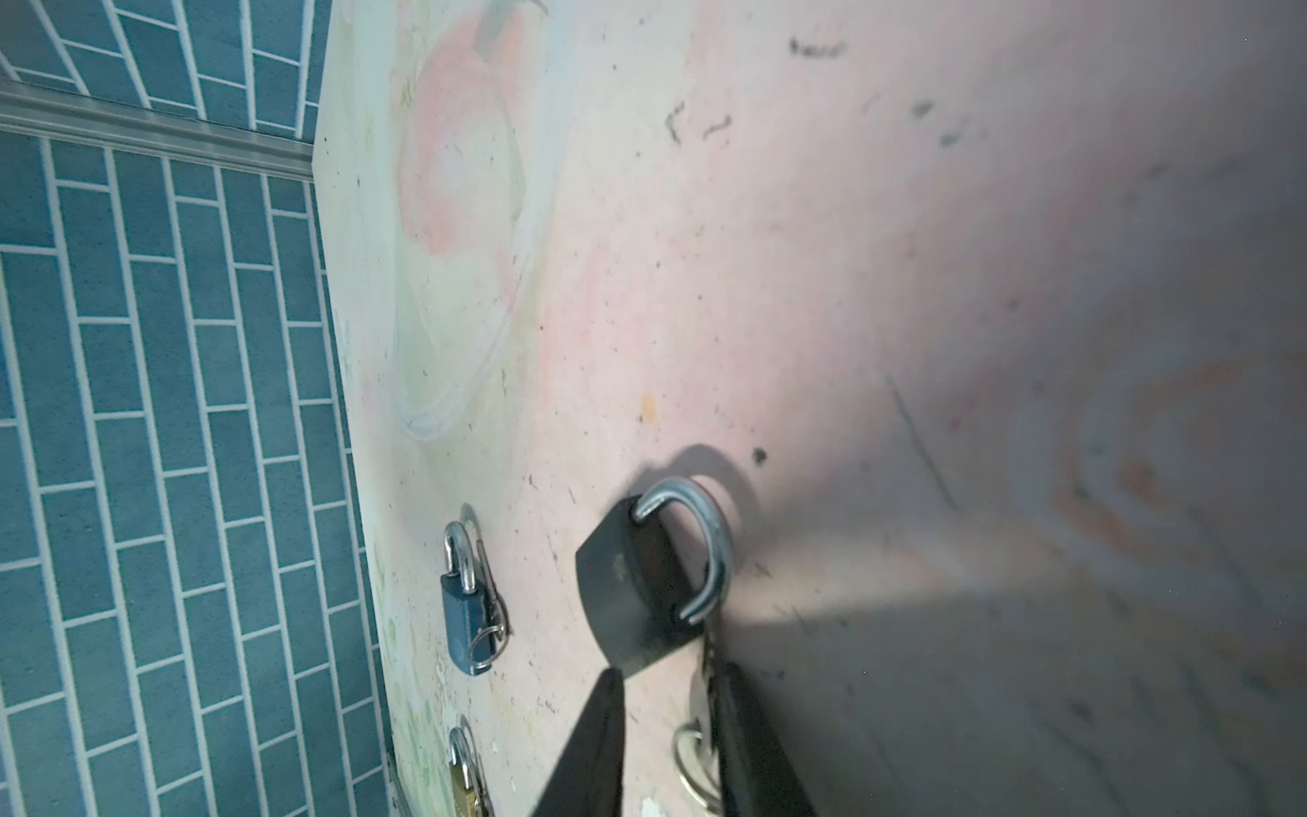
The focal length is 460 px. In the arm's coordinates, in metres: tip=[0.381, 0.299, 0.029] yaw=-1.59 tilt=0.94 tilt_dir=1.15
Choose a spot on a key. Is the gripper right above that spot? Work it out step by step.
Key: pixel (704, 679)
Spot straight below the gripper: (702, 667)
Offset right in the image ≈ 0.003 m
Offset up in the image ≈ -0.001 m
Image right, in the arm's axes = (cos(yaw), sin(yaw)) = (cos(-1.59), sin(-1.59)) = (-0.019, -1.000)
Image up, in the arm's axes = (-sin(yaw), cos(yaw)) = (1.000, -0.019)
Move = offset right · image right + offset up · image up = 0.003 · (-0.019, -1.000) + (-0.001) · (1.000, -0.019) = (-0.001, -0.003) m
Target = tip + move = (0.381, 0.299) + (-0.001, -0.003) = (0.380, 0.296) m
Length of the move = √((-0.001)² + (-0.003)²) = 0.003 m
Lined up (within 0.02 m)? 0.003 < 0.02, so yes
